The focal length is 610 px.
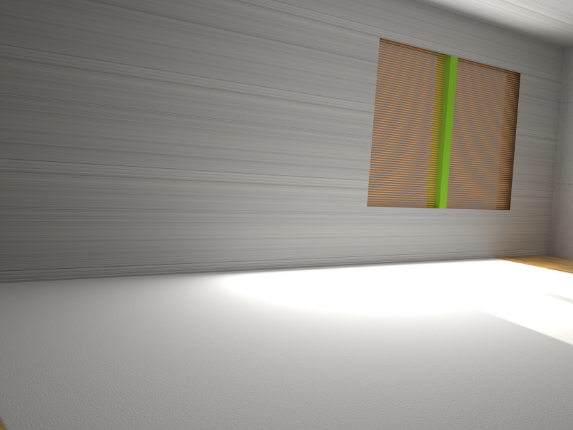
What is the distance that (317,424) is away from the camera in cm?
271

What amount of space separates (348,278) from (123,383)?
11.5 feet

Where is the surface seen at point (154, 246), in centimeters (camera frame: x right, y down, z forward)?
(-118, 28, 551)

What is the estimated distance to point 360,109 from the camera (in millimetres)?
6818

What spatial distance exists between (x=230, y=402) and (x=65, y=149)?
2.92m

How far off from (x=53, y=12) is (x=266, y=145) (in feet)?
7.68

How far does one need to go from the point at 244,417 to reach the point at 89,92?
10.8ft

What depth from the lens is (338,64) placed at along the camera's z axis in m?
6.55

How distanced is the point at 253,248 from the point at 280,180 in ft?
2.42

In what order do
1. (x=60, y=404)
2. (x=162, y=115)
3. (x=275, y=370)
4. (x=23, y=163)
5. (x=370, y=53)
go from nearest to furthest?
(x=60, y=404) → (x=275, y=370) → (x=23, y=163) → (x=162, y=115) → (x=370, y=53)

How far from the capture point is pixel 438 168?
7.81m

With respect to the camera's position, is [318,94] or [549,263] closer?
[318,94]

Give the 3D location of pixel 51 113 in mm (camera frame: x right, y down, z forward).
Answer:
(-1880, -809, 4821)

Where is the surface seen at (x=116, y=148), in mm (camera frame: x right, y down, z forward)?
(-1449, -569, 5181)

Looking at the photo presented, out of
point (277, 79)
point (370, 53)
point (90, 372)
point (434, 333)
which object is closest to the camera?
point (90, 372)

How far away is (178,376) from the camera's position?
10.3 feet

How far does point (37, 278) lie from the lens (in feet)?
16.2

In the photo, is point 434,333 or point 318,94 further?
point 318,94

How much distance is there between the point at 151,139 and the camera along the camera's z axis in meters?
5.36

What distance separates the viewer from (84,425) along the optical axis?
2507 mm

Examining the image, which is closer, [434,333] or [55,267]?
[434,333]

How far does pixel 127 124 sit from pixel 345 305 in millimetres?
2378

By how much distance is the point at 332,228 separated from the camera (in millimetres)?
6765
